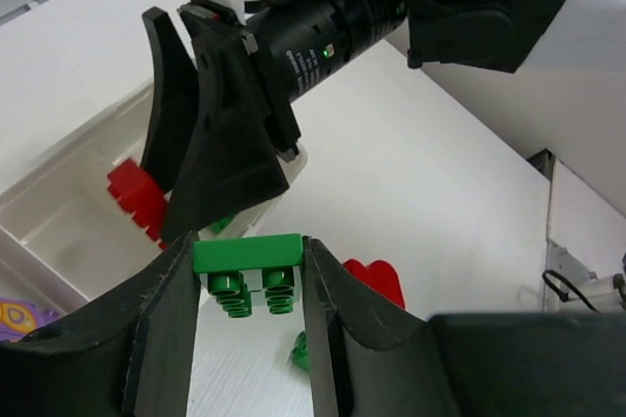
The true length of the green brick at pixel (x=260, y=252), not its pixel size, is 0.031 m.
